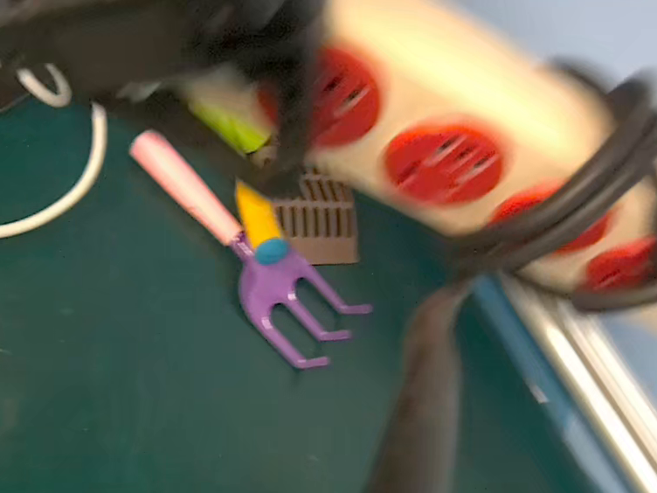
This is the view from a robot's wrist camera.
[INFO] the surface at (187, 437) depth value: 355 millimetres.
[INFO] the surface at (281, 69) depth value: 137 millimetres.
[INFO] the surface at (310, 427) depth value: 405 millimetres.
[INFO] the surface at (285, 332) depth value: 433 millimetres.
